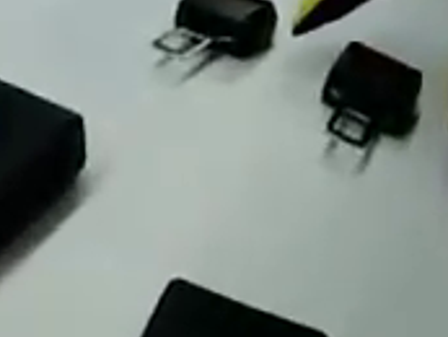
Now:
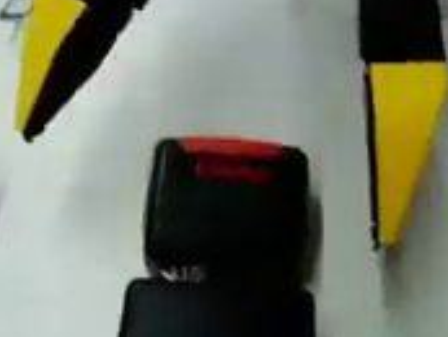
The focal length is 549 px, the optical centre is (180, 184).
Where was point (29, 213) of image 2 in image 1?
[117, 202]
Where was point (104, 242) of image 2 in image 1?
[174, 261]
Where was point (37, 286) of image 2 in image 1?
[99, 271]
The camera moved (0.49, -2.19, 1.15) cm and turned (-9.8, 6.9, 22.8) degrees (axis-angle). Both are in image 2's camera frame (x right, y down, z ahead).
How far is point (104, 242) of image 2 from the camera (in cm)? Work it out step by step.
In image 1: (174, 261)
Lens distortion: small
With the camera's turn undone = (174, 261) rotated by (9.8, -6.9, -22.8) degrees = (121, 178)
Disparity in y = 178 - 242 = -64 px
Pixels from centre = 178 - 184 = -6 px
Depth = (focal length * move down - pixels from centre * move ahead) / disparity = (549 * (-2.19) - (-6) * 1.15) / (-64) = (-1202.31 - (-6.9)) / (-64) = -1195.41 / (-64) = 18.7 cm
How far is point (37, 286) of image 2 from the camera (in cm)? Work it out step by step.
In image 1: (99, 271)
Lens distortion: too large to triangulate
Depth by eye ≈ 17.6 cm
